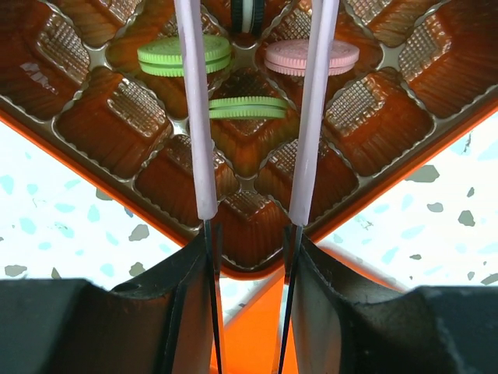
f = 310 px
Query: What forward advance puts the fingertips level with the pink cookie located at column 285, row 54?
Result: About 1.9 in.
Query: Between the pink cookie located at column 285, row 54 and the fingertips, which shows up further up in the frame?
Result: The pink cookie located at column 285, row 54.
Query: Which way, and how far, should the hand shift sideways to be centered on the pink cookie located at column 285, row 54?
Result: Right: 0.6 in.
